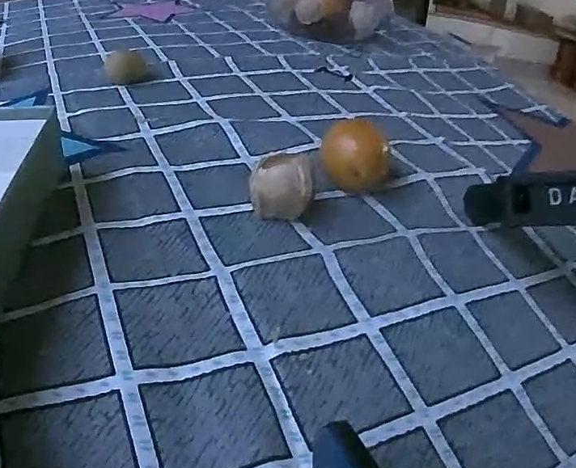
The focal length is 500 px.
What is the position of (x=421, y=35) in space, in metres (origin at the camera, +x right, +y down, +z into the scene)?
(0.161, -0.221, 0.518)

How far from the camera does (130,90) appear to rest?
0.305m

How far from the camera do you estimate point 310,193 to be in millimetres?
209

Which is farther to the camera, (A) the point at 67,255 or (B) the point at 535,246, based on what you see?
(B) the point at 535,246

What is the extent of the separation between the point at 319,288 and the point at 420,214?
7.8 cm

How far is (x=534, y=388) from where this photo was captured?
0.164 metres

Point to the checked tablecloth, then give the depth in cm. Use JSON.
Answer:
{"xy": [213, 330], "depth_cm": 15.9}

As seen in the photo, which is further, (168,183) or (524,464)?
(168,183)

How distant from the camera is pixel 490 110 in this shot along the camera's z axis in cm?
38.2

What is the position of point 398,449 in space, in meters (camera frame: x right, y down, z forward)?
(0.036, 0.061, 0.136)

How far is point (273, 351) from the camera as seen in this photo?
15.7 centimetres

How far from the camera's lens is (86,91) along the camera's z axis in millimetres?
298

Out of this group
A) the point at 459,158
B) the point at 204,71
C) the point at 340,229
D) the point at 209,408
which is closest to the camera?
the point at 209,408

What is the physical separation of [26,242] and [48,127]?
0.175 feet

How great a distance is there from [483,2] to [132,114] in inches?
115.15

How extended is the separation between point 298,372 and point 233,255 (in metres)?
0.057

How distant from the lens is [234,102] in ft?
1.002

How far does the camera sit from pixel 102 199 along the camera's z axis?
206 millimetres
